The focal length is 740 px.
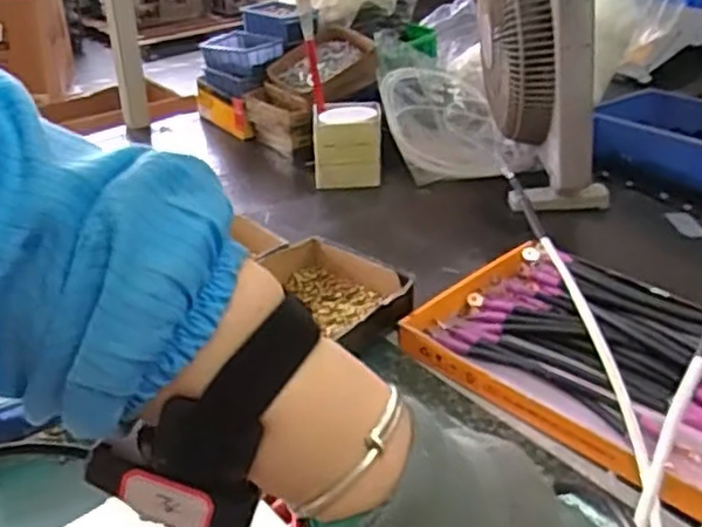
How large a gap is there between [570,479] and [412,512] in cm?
45.2

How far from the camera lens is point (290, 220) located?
1.15 m

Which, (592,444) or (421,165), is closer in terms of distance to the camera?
(592,444)

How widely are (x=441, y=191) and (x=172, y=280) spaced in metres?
1.00

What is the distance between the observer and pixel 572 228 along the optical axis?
1.11 meters

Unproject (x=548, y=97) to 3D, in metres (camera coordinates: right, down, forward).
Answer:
(0.309, -0.260, 1.155)

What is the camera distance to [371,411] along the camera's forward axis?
0.28 metres

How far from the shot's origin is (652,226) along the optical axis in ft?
3.71

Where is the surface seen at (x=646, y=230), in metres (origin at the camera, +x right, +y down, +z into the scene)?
(0.445, -0.051, 1.129)

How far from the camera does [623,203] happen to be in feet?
3.85

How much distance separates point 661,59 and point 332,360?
1648mm

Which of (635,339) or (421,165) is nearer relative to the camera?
(635,339)

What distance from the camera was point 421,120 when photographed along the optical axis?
138.5 cm

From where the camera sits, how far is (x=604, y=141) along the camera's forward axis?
1237 millimetres

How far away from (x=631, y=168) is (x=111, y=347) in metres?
1.13

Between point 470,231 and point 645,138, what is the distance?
36.2 centimetres

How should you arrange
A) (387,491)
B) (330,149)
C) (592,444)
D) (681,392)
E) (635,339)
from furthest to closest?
(330,149)
(635,339)
(592,444)
(681,392)
(387,491)

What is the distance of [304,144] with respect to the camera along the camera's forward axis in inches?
51.64

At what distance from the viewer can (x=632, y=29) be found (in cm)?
145.6

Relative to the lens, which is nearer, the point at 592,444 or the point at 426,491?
the point at 426,491

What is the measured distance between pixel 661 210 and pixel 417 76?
1.798ft

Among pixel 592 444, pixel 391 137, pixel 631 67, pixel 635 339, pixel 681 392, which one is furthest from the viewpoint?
pixel 631 67

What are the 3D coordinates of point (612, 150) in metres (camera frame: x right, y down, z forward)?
(0.432, -0.187, 1.226)
